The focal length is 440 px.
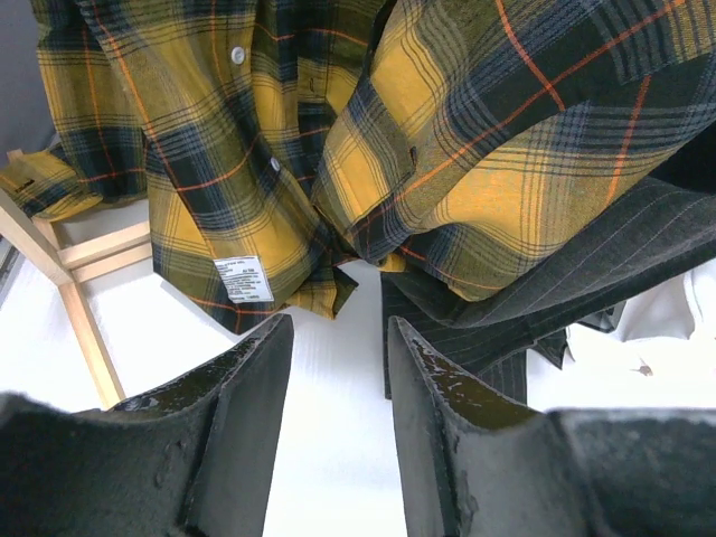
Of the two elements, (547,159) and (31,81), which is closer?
(547,159)

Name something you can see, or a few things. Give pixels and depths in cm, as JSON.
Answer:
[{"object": "yellow plaid shirt", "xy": [225, 168], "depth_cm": 29.4}]

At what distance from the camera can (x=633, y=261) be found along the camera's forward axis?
0.624ft

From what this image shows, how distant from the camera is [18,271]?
0.380 meters

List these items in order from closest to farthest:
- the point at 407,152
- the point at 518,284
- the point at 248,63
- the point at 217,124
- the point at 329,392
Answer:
1. the point at 407,152
2. the point at 518,284
3. the point at 217,124
4. the point at 248,63
5. the point at 329,392

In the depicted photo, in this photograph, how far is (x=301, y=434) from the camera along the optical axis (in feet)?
1.228

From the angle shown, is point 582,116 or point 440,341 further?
point 440,341

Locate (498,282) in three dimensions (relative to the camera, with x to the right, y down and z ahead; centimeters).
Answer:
(7.7, 0.6, 24.0)

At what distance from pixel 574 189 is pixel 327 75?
237 mm

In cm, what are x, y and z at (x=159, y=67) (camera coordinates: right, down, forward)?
(-11.3, -11.7, 24.9)

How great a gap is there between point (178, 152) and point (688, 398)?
0.550 meters

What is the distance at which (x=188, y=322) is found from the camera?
391mm

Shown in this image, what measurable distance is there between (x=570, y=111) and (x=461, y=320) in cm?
17.4

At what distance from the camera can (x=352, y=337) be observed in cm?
41.9

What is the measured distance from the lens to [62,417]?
4.0 cm

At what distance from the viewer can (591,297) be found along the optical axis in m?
0.251

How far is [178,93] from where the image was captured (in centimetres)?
26.0

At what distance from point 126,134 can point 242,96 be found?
0.105 metres
